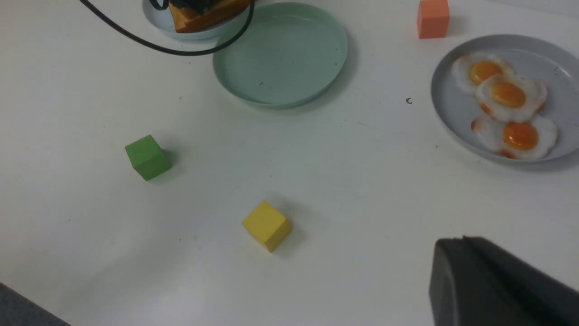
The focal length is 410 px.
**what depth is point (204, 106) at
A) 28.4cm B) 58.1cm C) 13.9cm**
B

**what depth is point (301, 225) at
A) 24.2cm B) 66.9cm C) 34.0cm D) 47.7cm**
D

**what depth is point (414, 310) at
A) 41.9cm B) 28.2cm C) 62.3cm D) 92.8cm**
A

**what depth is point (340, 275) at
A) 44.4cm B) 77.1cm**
A

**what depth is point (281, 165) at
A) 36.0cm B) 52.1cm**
B

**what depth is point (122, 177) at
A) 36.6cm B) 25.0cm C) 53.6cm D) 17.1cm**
C

